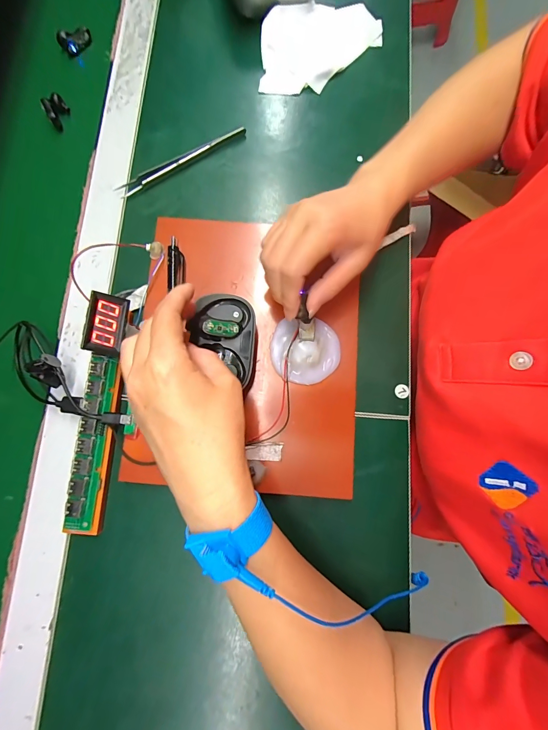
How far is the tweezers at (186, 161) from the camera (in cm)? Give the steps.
Opposite edges: (124, 191), (243, 126)
Real size across the view ≈ 14.2 cm
Size in pixels = √((243 - 124)² + (191 - 126)²) = 136 px
Focal length ≈ 330 px
Depth = focal length × real size / size in pixels = 330 × 14.2 / 136 = 34.5 cm
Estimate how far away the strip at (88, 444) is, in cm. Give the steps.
Opposite edges: (108, 359), (80, 535)
Real size across the view ≈ 15.6 cm
Size in pixels = √((108 - 80)² + (535 - 359)²) = 178 px
Depth = focal length × real size / size in pixels = 330 × 15.6 / 178 = 28.9 cm
